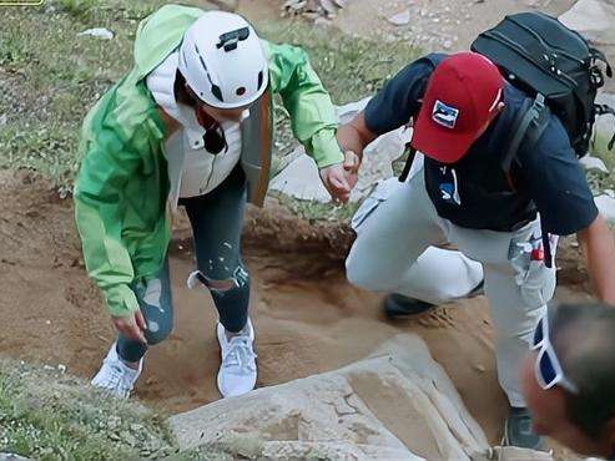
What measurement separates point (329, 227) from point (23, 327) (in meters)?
1.73

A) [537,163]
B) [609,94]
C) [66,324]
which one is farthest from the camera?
[609,94]

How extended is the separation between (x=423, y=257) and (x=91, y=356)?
178 cm

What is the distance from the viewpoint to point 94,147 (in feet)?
13.3

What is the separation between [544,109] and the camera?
404cm

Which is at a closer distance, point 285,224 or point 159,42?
point 159,42

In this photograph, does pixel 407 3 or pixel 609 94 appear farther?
pixel 407 3

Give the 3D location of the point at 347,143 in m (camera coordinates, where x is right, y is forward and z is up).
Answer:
(0.16, 4.49, 0.35)

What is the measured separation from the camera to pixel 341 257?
6.24 m

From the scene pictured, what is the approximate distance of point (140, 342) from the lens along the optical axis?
4.61 meters

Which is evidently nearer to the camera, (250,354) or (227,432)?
(227,432)

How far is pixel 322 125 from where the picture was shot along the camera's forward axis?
14.3 feet

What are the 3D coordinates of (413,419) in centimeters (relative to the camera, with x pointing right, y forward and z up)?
(48, 508, -86)

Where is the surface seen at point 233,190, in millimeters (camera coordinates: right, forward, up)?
(-308, 4675, 170)

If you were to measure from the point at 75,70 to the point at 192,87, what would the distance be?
142 inches

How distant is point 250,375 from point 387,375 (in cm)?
72

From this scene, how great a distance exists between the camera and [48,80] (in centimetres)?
717

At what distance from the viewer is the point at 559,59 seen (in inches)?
163

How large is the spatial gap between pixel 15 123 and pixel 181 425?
287cm

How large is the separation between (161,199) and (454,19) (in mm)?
9558

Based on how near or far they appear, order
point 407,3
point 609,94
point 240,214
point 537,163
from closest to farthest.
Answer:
point 537,163
point 240,214
point 609,94
point 407,3

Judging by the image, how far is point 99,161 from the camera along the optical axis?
404 cm

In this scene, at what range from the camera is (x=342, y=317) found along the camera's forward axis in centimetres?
614
